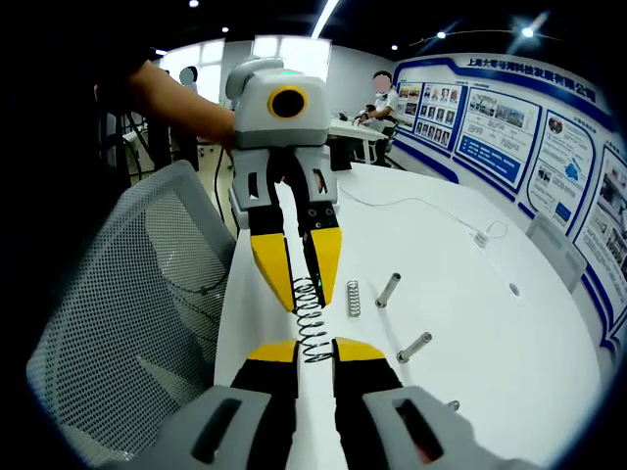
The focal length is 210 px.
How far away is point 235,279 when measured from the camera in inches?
10.81

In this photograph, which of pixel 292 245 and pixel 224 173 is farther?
pixel 224 173

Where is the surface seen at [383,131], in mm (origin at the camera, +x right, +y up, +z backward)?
(849, 1430, -2279)

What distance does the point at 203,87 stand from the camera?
120.90 inches

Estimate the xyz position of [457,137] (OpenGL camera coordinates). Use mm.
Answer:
(1951, 1477, -2121)

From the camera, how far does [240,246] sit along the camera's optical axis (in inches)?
12.96

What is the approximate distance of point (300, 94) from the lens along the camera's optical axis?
0.113 m

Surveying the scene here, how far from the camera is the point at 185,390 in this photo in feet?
0.527

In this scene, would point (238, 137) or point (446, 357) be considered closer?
point (238, 137)

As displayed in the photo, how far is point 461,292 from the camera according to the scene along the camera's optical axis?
302 millimetres

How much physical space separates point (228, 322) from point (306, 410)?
5.34 inches

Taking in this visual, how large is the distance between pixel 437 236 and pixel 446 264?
103 mm

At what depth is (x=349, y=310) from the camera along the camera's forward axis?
0.829 ft

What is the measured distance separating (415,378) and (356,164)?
76.5 centimetres

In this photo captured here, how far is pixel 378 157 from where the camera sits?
2446mm

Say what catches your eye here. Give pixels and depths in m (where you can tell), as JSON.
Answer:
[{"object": "loose spring", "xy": [354, 297], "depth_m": 0.265}, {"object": "grey mesh chair", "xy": [148, 293]}]

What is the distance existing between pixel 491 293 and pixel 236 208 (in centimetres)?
46.5

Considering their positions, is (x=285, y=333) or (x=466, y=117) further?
(x=466, y=117)
